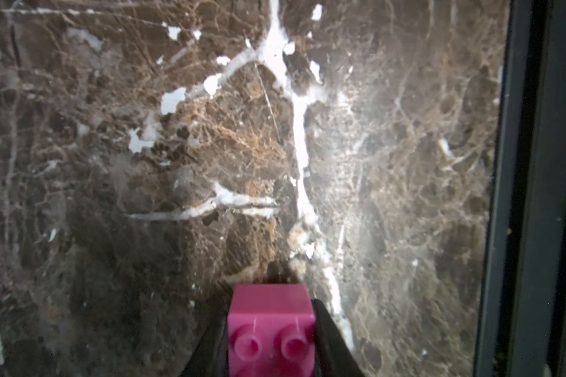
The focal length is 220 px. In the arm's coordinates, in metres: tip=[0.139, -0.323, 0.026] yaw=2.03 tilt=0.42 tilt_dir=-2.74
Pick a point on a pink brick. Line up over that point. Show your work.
Pink brick: pixel (272, 330)
Where the gripper would land: (266, 309)
Error right in the picture ≈ 0.002 m
Error up in the picture ≈ 0.001 m
Picture right, in the arm's axes = (cos(yaw), sin(yaw)) = (cos(2.03), sin(2.03)) = (-0.443, 0.896)
Picture up, in the arm's axes = (-sin(yaw), cos(yaw)) = (-0.896, -0.443)
Move = error right * picture right + error up * picture up = 0.002 * (-0.443, 0.896) + 0.001 * (-0.896, -0.443) = (-0.002, 0.001) m
Target = tip + move = (0.139, -0.323) + (-0.002, 0.001) = (0.137, -0.322) m
Length of the move = sqrt((-0.002)^2 + 0.001^2) = 0.002 m
Lined up before moving (within 0.02 m)? 0.002 < 0.02, so yes
